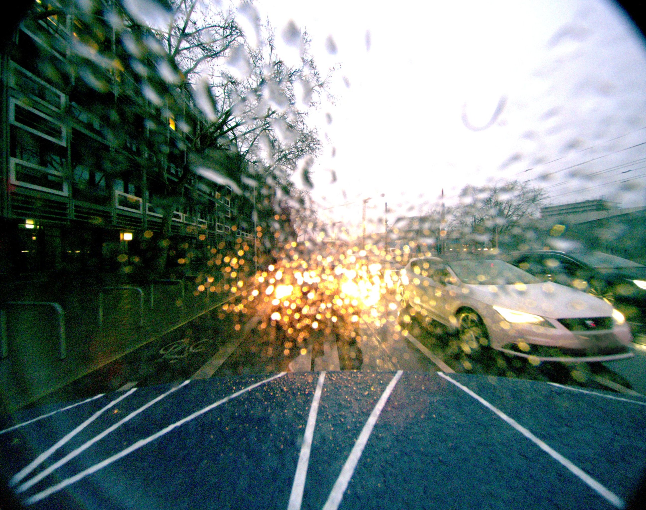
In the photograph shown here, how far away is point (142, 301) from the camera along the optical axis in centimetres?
815

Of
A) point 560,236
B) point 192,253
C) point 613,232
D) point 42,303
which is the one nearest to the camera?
point 42,303

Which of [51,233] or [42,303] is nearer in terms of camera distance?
[42,303]

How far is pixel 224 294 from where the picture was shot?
30.4ft

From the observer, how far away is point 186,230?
2208 centimetres

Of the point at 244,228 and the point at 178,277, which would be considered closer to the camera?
the point at 178,277

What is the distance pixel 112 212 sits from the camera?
14033mm

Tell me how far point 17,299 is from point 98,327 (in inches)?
239

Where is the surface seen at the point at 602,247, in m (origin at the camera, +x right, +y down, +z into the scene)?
(40.83, -1.44, 33.25)

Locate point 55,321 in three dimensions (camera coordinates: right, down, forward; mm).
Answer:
(-6715, 1596, 5672)

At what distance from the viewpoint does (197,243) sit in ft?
86.9

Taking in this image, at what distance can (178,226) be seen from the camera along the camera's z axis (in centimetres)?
2087

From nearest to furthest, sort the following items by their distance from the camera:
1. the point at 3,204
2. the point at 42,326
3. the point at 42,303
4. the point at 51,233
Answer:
the point at 42,326 < the point at 42,303 < the point at 3,204 < the point at 51,233

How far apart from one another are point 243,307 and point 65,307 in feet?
17.6

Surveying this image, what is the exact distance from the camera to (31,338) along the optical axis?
4569mm

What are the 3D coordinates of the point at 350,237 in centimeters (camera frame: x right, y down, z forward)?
(790, -611, 6862)

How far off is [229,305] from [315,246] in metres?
4.04

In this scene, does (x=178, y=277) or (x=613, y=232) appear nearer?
(x=178, y=277)

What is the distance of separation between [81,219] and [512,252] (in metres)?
66.4

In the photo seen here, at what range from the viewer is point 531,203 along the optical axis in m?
57.7

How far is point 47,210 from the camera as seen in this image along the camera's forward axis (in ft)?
37.6

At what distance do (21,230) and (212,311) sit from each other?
17.1m

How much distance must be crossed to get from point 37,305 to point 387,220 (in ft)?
122
